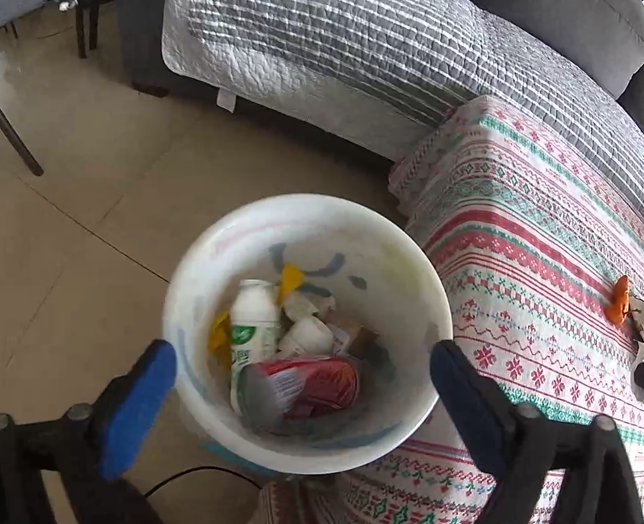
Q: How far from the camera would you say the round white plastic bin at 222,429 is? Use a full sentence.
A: Relative to the camera, the round white plastic bin at 222,429 sits at a depth of 6.0 in.
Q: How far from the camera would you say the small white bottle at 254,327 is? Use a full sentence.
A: Relative to the camera, the small white bottle at 254,327 sits at a depth of 9.8 in.
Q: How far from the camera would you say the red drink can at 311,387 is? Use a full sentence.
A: Relative to the camera, the red drink can at 311,387 sits at a depth of 8.6 in.
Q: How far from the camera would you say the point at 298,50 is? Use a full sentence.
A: Relative to the camera, the point at 298,50 sits at a depth of 17.2 in.
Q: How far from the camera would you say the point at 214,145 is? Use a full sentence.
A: Relative to the camera, the point at 214,145 sits at a depth of 24.8 in.
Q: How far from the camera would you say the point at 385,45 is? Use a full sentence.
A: Relative to the camera, the point at 385,45 sits at a depth of 15.1 in.
